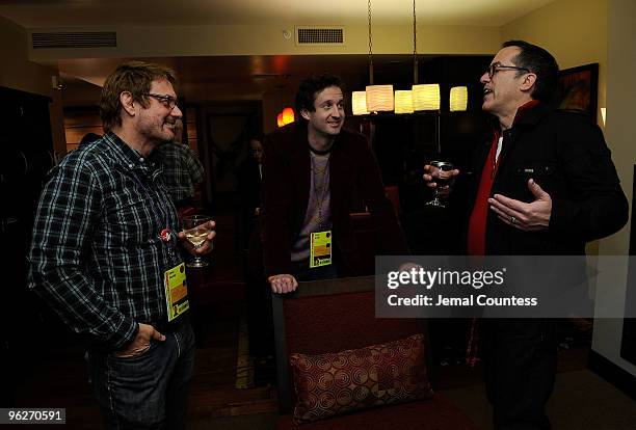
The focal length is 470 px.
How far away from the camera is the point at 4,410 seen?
259 centimetres

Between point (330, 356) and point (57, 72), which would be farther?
point (57, 72)

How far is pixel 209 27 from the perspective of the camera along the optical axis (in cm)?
539

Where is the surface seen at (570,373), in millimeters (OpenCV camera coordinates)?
(1534, 964, 2869)

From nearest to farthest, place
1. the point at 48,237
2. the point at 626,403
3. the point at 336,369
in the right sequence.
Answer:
the point at 48,237 < the point at 336,369 < the point at 626,403

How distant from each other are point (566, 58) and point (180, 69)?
5.07 metres

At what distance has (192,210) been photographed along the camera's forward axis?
4230 mm

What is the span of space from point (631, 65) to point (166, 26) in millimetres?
4566

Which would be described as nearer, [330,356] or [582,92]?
[330,356]

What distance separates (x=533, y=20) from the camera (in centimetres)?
523

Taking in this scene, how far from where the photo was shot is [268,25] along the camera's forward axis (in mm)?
5465

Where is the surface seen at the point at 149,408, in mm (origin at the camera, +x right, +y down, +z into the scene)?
(-466, 535, 1302)

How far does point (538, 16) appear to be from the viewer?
5129 millimetres

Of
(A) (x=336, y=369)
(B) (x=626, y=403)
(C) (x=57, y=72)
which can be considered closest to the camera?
(A) (x=336, y=369)

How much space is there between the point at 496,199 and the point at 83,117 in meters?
12.2

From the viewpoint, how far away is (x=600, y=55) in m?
4.26

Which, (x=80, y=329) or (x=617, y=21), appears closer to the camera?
(x=80, y=329)

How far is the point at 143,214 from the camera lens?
1.29m

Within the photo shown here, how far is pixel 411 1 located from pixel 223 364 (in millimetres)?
3811

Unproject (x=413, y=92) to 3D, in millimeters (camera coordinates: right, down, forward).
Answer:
(903, -1159, 4477)

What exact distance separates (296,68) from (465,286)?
544 centimetres

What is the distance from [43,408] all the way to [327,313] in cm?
214

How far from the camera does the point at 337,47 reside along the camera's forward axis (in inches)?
221
